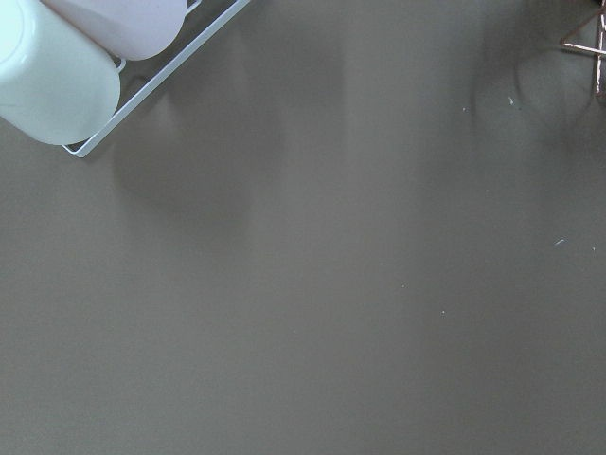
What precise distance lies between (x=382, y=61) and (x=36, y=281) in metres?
0.350

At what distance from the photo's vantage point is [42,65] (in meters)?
0.227

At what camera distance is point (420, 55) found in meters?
0.399

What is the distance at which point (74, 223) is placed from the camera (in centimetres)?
36.6

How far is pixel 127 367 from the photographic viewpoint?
363 mm

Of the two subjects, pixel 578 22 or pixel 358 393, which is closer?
pixel 358 393

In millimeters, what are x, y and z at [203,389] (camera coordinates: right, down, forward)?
(-83, 132, 367)

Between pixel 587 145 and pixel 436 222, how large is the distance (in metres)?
0.163

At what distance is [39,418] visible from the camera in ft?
1.163

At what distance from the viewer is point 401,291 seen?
1.263 feet

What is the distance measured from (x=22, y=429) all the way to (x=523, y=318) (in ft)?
1.420

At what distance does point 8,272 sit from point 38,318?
0.148ft

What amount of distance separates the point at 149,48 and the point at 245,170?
0.405 feet

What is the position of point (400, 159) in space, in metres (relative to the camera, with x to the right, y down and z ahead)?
(0.086, -0.063, 0.392)

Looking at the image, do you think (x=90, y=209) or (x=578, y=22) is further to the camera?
(x=578, y=22)

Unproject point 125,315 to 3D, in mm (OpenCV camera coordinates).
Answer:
(-148, 71, 365)

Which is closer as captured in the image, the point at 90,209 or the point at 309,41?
the point at 90,209

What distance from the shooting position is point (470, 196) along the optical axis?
39.5cm

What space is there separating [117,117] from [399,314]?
0.292m

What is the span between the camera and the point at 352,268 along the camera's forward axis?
38.3cm

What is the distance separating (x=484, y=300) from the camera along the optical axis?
1.283 feet
